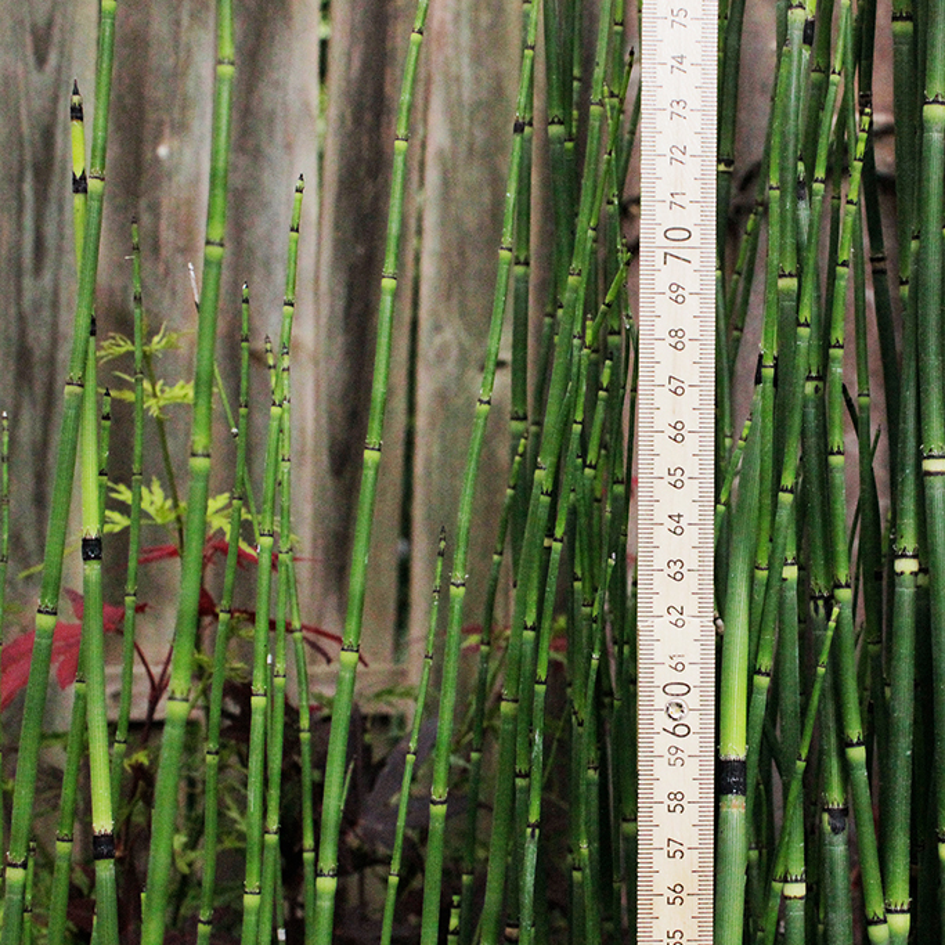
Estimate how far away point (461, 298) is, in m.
0.647
